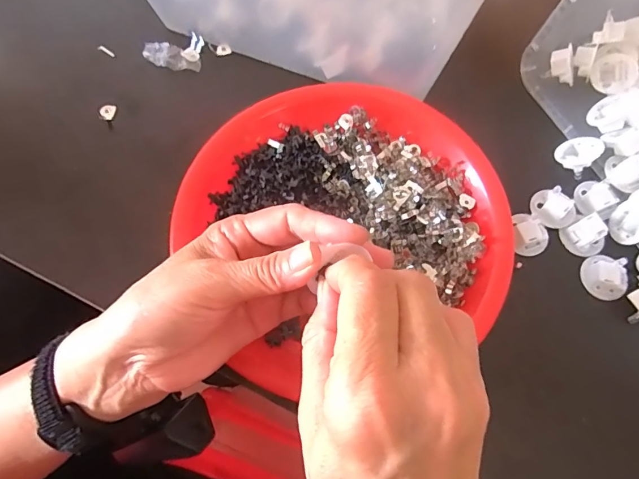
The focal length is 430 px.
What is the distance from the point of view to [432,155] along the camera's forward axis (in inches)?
12.98

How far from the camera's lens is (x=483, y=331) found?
27.3 centimetres

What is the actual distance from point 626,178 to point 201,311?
1.047ft

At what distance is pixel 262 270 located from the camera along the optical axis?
0.661 feet

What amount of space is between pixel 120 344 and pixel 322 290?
0.100m

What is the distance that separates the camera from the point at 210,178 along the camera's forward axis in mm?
323

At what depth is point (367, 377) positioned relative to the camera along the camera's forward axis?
0.133 meters

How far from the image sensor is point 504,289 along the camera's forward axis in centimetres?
28.0

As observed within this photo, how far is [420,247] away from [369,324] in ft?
0.526

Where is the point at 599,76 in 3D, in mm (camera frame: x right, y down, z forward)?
(229, -134, 339)

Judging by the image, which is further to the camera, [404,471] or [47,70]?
[47,70]

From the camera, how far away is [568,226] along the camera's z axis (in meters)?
0.315

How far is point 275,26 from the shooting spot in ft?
1.230

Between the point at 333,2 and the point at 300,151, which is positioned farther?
the point at 333,2

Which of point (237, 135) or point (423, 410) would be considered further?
point (237, 135)

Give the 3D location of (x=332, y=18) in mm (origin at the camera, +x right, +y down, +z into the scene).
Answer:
(11, -188, 363)

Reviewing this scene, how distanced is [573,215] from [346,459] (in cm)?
27.1

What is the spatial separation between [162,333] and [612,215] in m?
0.324

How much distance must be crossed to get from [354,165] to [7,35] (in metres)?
0.335

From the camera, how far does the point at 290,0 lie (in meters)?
0.371

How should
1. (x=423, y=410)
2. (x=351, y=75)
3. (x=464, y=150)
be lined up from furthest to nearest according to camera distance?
(x=351, y=75) → (x=464, y=150) → (x=423, y=410)

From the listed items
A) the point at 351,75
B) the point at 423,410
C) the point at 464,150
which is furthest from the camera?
the point at 351,75

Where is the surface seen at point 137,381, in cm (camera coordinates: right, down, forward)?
(-9.1, 7.1, 21.8)
